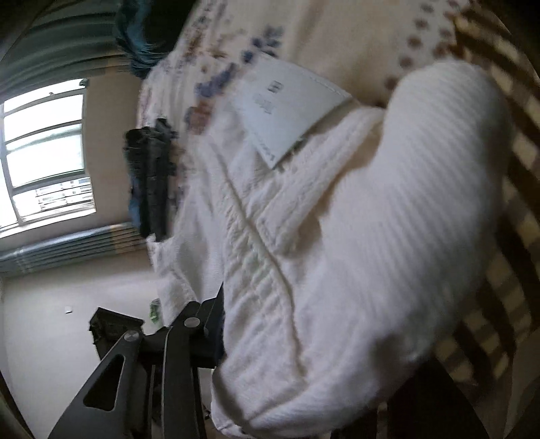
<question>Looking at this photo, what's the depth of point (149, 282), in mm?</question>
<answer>2111 mm</answer>
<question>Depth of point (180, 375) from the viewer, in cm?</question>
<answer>5.2 cm</answer>
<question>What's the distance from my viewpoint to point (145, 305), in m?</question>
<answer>1.877 m</answer>
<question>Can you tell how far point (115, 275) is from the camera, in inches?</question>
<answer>77.0 in</answer>
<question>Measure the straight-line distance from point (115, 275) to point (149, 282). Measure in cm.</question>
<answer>46.9 cm</answer>
